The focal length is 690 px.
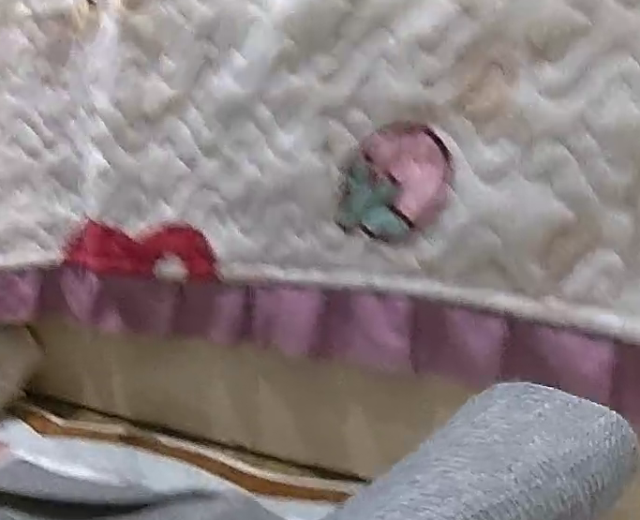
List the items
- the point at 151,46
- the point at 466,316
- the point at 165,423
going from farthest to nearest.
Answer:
1. the point at 165,423
2. the point at 151,46
3. the point at 466,316

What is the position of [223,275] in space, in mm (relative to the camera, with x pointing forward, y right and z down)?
(471, -65, 10)

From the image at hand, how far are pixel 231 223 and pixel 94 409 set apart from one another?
0.849 ft

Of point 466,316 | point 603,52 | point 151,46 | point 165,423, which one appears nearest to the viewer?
point 603,52

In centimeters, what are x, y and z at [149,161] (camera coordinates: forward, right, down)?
(47.9, -12.0, -7.3)

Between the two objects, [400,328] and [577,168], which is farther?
[400,328]

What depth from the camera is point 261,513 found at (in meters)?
0.388

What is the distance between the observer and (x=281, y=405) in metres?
0.479

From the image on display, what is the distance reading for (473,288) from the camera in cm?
37.5

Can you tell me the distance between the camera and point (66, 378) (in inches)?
24.22

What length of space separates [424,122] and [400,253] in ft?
0.252

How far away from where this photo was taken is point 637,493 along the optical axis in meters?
0.350

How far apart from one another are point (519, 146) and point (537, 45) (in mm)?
55

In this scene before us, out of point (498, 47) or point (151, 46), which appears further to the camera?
point (151, 46)

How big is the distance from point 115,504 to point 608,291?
305mm

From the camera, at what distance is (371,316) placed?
41.3cm

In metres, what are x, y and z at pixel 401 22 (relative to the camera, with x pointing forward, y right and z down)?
(0.368, 0.041, -0.134)

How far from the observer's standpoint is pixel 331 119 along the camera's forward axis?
0.402m

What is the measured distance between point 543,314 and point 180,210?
0.832ft

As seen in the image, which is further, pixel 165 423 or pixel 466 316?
pixel 165 423

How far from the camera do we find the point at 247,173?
0.442 metres

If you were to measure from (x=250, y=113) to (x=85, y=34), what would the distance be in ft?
0.560

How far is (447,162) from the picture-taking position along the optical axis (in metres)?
0.370
